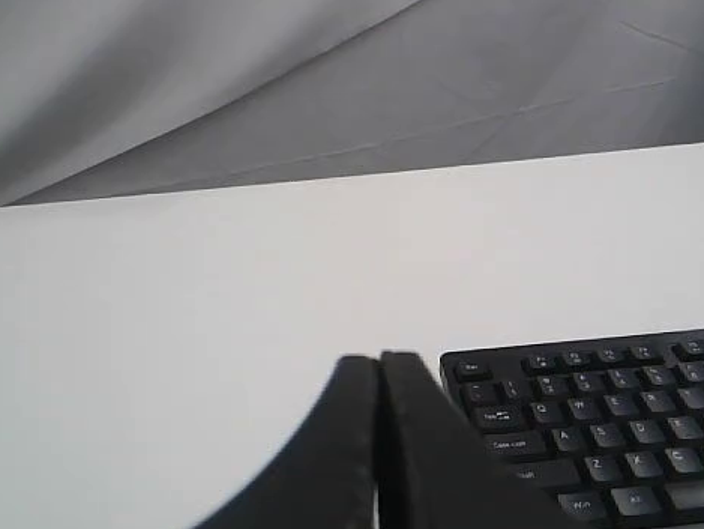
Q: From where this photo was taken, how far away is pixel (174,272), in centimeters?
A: approximately 53.2 cm
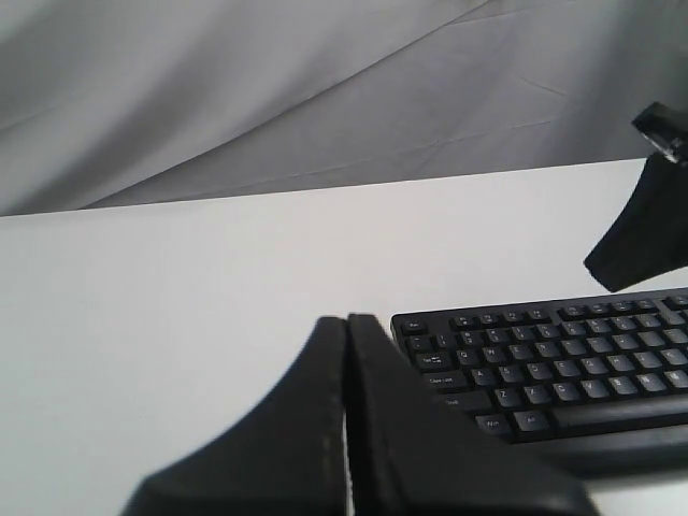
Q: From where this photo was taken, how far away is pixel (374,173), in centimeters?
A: approximately 104.3 cm
